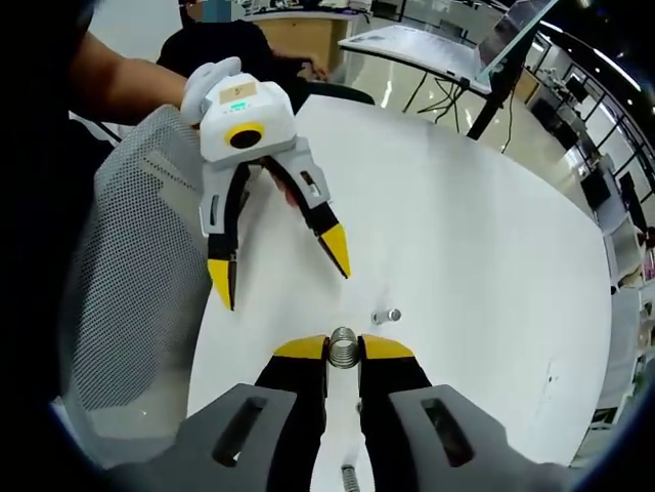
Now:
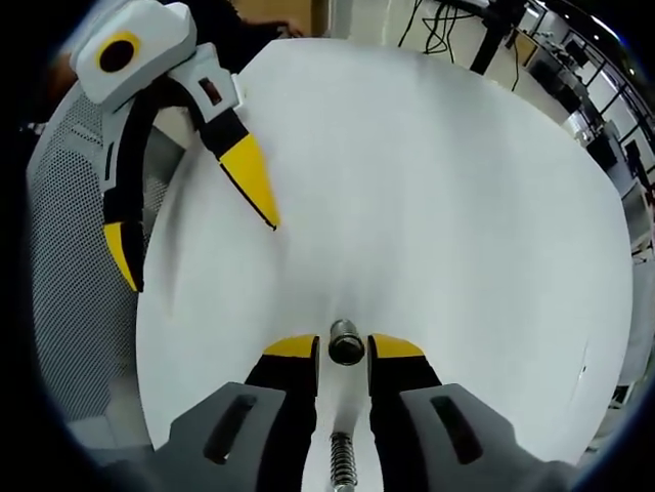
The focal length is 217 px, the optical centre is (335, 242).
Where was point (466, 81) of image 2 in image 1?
[465, 149]
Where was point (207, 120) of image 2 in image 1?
[310, 206]
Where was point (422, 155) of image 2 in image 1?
[423, 222]
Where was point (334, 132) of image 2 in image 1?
[366, 201]
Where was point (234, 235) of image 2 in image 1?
[299, 267]
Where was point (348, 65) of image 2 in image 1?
[376, 135]
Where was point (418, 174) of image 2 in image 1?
[419, 236]
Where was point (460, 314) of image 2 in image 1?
[439, 326]
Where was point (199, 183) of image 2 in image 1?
[266, 225]
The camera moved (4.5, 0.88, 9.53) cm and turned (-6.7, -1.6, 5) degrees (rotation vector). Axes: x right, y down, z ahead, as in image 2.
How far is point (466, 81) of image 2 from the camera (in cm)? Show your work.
Same point in image 1: (465, 149)
Lens distortion: too large to triangulate
Depth ≈ 22.8 cm
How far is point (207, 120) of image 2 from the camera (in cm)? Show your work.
Same point in image 1: (310, 206)
Lens distortion: too large to triangulate
Depth ≈ 8.5 cm
